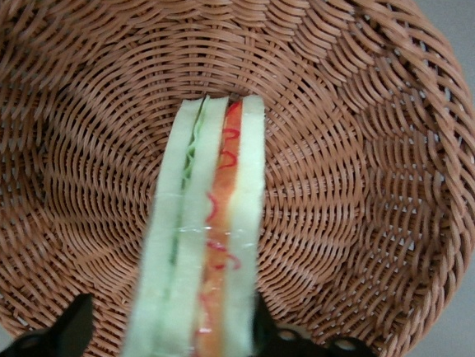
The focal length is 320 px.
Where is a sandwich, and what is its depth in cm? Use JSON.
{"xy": [171, 325], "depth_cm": 13.2}
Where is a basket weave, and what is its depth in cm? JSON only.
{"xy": [54, 164], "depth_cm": 20.9}
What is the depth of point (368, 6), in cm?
13.8
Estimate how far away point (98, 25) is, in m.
0.17
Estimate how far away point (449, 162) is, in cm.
15.3
